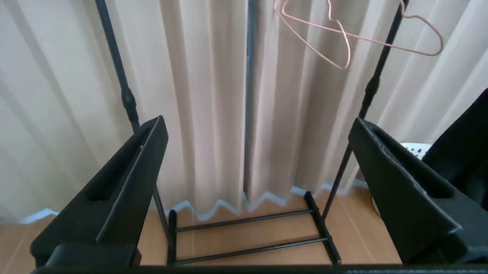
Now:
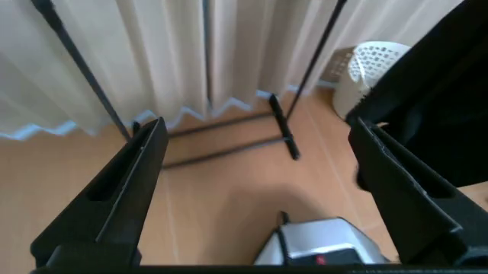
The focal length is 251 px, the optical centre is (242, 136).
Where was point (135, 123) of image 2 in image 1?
[172, 211]
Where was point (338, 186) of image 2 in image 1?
out of view
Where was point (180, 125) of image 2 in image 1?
[214, 217]
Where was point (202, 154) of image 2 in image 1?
[234, 250]
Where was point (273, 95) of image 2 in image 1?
[308, 192]
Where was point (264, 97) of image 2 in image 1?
[299, 194]
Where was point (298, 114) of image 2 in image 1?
[336, 213]
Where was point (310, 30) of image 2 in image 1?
[341, 131]
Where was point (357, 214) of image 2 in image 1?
out of view
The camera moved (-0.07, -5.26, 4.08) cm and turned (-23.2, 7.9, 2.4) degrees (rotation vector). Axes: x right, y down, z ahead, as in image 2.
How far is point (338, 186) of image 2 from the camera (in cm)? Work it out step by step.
Same point in image 1: out of view, so can't triangulate
Depth by eye ≈ 125.1 cm
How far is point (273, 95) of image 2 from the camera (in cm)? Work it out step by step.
Same point in image 1: (308, 192)
Lens distortion: small
With the camera's turn undone = (308, 192) rotated by (23.2, -7.9, -2.4) degrees = (271, 87)
Parallax in y = 87 - 95 = -8 px, too small to triangulate
Depth by eye ≈ 144.5 cm
